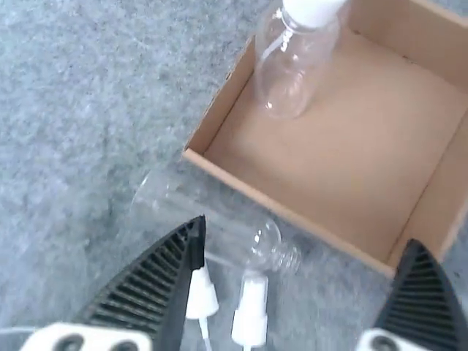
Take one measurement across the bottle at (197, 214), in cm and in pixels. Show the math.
Physical size ≈ 13.4 cm
Edges: (139, 187), (299, 261)
Apparent size = √((299 - 139)² + (261 - 187)²) = 176 px
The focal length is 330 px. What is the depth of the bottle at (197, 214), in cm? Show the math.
Depth = focal length × physical size / apparent size = 330 × 13.4 / 176 = 25.1 cm
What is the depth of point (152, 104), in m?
0.274
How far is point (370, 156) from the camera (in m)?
0.257
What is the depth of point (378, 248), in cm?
24.1
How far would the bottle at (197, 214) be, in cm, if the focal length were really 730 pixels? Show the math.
Depth = focal length × physical size / apparent size = 730 × 13.4 / 176 = 55.6 cm
